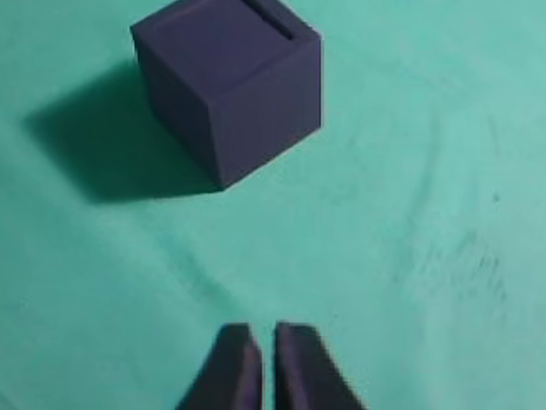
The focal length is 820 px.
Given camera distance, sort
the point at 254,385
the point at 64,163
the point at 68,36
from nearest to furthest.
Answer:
the point at 254,385
the point at 64,163
the point at 68,36

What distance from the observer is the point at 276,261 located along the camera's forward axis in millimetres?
478

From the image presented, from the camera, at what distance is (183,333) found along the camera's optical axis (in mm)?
456

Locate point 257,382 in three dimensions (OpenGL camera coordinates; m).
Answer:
(-0.002, -0.021, -0.101)

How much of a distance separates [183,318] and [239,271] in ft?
0.136

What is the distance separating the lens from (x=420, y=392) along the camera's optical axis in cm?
43.2

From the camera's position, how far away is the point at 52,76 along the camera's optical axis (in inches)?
22.47

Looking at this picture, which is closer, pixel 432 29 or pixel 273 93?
pixel 273 93

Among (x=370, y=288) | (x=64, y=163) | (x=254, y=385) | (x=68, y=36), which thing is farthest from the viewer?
(x=68, y=36)

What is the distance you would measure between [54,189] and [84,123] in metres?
0.054

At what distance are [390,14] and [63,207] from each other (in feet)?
0.878

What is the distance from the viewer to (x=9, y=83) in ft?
1.865

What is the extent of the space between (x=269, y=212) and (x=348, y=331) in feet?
0.292

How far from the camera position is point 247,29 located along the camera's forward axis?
0.470 meters

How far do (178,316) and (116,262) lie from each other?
0.053 metres

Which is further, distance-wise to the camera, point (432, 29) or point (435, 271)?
point (432, 29)

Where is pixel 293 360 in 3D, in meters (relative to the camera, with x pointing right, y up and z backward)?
(0.002, -0.019, -0.104)

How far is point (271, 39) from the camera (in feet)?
1.523

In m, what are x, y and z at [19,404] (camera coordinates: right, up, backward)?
(-0.132, -0.103, -0.438)

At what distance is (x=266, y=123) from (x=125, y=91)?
124 millimetres

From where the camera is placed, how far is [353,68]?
0.560 meters

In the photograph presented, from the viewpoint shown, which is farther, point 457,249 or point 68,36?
point 68,36

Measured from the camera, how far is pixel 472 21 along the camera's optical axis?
0.580m
